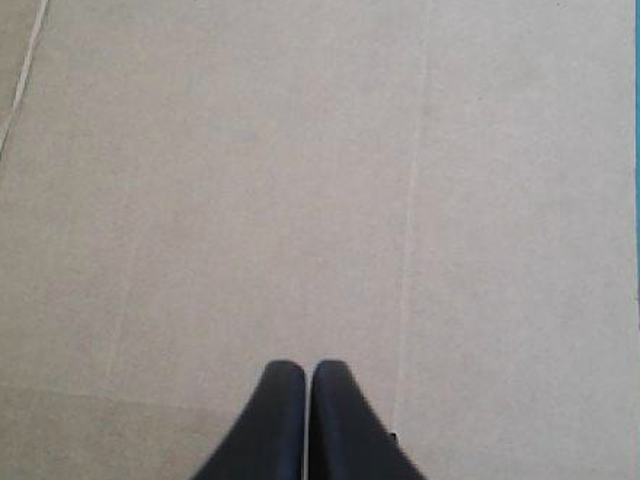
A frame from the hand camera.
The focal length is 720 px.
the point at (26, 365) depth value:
293 mm
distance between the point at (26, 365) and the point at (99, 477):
54 mm
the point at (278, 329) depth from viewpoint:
304 mm
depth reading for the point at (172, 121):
327 mm
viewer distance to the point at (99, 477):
283 mm
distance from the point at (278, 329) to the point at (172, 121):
108 mm
